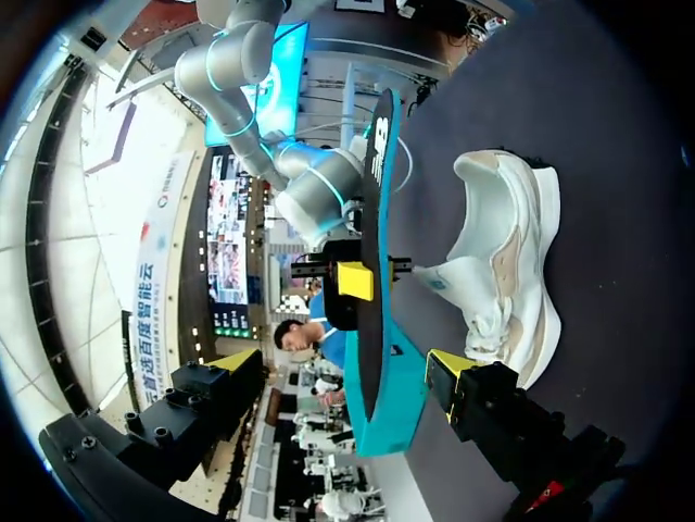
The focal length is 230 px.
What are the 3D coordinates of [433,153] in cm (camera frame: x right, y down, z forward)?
(20.3, -25.8, 45.4)

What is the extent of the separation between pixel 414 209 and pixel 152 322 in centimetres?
817.5

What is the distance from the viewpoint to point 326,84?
8.975ft

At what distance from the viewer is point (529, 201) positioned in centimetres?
15.2

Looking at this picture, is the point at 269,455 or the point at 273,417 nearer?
the point at 269,455

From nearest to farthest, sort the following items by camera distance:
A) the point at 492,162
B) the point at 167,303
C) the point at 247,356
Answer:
1. the point at 247,356
2. the point at 492,162
3. the point at 167,303

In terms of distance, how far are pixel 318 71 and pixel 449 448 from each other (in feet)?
12.424

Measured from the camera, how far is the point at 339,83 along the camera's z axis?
269.0cm

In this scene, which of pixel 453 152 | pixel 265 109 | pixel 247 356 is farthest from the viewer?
pixel 265 109

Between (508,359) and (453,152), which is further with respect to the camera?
(453,152)

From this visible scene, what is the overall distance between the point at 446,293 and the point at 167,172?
8.341 metres

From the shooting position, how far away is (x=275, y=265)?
7472mm

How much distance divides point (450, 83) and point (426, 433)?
2.570 feet

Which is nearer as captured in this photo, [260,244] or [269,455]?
[269,455]

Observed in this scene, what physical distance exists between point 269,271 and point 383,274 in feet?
25.584

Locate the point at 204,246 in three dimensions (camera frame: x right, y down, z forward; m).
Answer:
(-4.905, -0.706, 6.935)

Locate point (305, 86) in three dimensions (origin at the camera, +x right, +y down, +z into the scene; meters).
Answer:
(-0.624, -2.840, 2.771)

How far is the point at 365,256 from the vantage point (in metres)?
0.177

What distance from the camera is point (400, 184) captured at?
68.2cm

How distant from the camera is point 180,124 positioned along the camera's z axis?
4854 millimetres

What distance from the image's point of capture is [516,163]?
15.9cm

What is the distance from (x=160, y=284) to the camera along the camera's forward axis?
5683 millimetres

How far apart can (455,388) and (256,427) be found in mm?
7903
